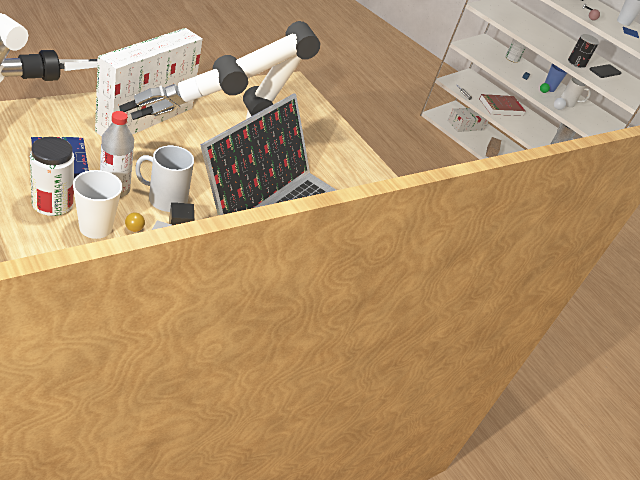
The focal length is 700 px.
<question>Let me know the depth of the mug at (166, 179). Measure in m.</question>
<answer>I'd estimate 1.45 meters.</answer>
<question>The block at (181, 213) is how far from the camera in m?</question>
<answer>1.44 meters, roughly.</answer>
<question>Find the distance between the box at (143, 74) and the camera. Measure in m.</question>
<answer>The camera is 1.58 meters from the box at (143, 74).</answer>
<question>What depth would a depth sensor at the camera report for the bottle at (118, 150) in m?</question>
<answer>The camera is 1.42 meters from the bottle at (118, 150).</answer>
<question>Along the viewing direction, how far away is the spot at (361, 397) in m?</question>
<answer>1.21 meters or so.</answer>
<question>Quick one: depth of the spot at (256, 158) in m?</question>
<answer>It's roughly 1.54 meters from the lens.</answer>
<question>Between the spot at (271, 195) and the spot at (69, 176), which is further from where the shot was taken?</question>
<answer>It would be the spot at (271, 195).</answer>
